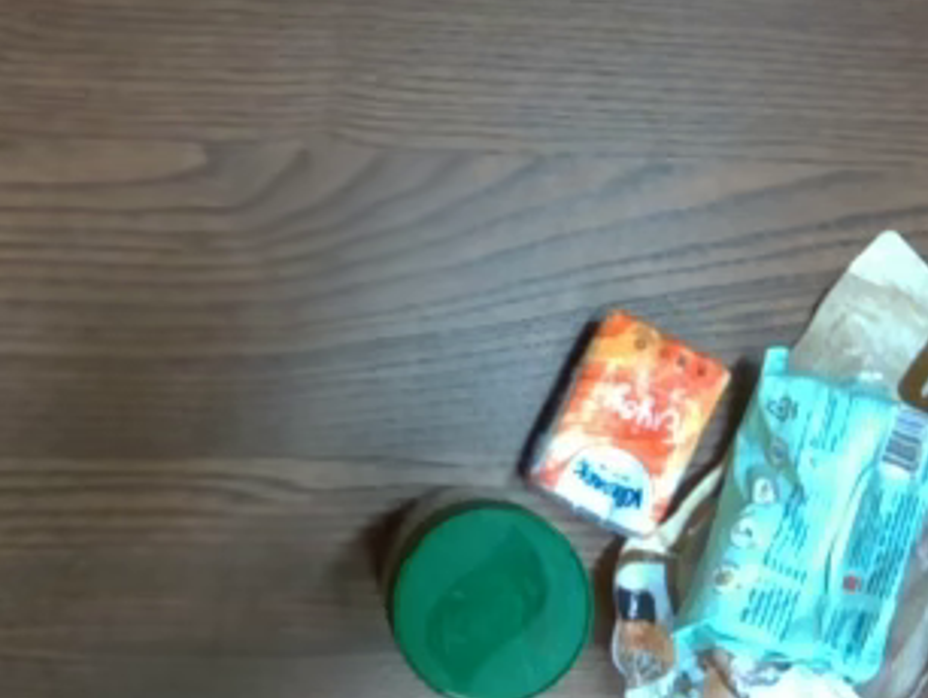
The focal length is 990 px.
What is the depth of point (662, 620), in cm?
38.8
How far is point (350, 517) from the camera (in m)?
0.395
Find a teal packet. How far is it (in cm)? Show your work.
Position in the image: (841, 456)
Edges: (772, 656), (864, 389)
Apparent size = √((864 - 772)² + (656 - 389)²) = 282 px
Real size ≈ 10.8 cm
Distance from the camera = focal length × real size / apparent size = 990 × 10.8 / 282 = 37.9 cm
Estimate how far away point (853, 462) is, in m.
0.371
